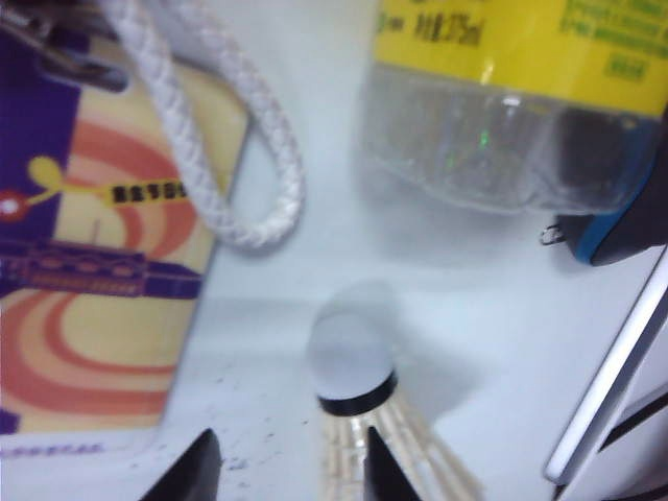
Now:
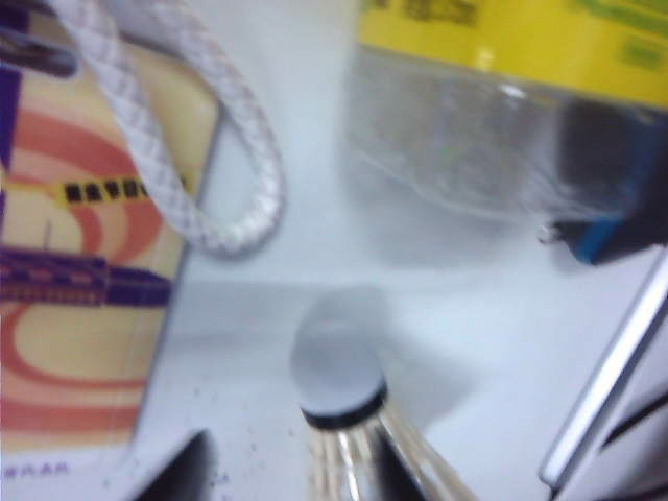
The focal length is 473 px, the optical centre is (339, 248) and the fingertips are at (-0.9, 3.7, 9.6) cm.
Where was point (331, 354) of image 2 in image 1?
[345, 346]
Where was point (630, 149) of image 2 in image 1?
[620, 153]
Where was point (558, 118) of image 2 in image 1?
[555, 125]
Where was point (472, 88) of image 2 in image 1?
[476, 99]
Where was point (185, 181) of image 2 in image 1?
[220, 183]
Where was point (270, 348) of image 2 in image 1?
[288, 338]
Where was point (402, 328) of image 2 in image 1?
[410, 323]
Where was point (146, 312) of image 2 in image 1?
[178, 303]
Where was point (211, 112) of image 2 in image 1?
[242, 122]
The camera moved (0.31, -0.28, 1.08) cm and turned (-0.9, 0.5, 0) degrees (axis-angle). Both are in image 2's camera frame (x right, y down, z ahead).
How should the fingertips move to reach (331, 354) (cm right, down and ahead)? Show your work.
Match in image 1: (345, 346)
Lens distortion: small
Corrected for the turn = (345, 346) rotated by (0.9, -0.5, 0) degrees = (341, 338)
Parallax in y = 338 − 354 = -16 px
Pixels from centre = 338 − 248 = 90 px
Depth = (focal length × move down − pixels from centre × move ahead) ÷ parallax = (473 × (-0.28) − 90 × 1.08) ÷ (-16) = (-132.44 − 97.2) ÷ (-16) = -229.64 ÷ (-16) = 14.4 cm
Right of the camera = (x − centre x) × depth ÷ focal length = (331 − 339) × 14.4 ÷ 473 = -0.2 cm
Down from the camera = (y − centre y) × depth ÷ focal length = (354 − 248) × 14.4 ÷ 473 = 3.2 cm
Offset = (right, down, depth) − fingertips = (-0.2, 3.2, 14.4) − (-0.9, 3.7, 9.6) = (0.7, -0.5, 4.8) cm
Between the fingers? no
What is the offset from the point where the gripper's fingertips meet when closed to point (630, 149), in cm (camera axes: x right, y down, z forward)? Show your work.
Match in image 1: (620, 153)
Lens distortion: small
Corrected for the turn = (620, 153) rotated by (0.9, -0.5, 0) degrees = (615, 146)
Parallax in x = 615 − 630 = -15 px
Pixels from centre = 615 − 339 = 276 px
Depth = (focal length × move right − pixels from centre × move ahead) ÷ parallax = (473 × 0.31 − 276 × 1.08) ÷ (-15) = (146.63 − 298.08) ÷ (-15) = -151.45 ÷ (-15) = 10.1 cm
Right of the camera = (x − centre x) × depth ÷ focal length = (630 − 339) × 10.1 ÷ 473 = 6.2 cm
Down from the camera = (y − centre y) × depth ÷ focal length = (149 − 248) × 10.1 ÷ 473 = -2.1 cm
Offset = (right, down, depth) − fingertips = (6.2, -2.1, 10.1) − (-0.9, 3.7, 9.6) = (7.1, -5.8, 0.5) cm
Between the fingers? no
